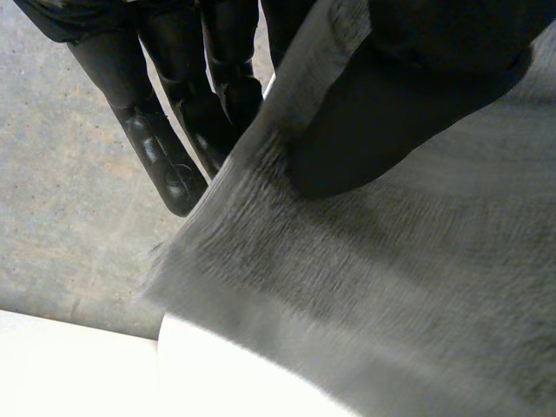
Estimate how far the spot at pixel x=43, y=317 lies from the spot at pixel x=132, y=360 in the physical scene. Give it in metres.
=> 0.161 metres
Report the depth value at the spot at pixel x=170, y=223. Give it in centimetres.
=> 55.9 centimetres
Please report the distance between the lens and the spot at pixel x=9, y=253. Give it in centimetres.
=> 48.8 centimetres
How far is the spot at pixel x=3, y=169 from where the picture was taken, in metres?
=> 0.462 metres
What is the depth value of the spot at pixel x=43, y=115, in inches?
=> 18.2 inches
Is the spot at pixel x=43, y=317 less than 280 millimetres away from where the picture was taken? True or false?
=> False
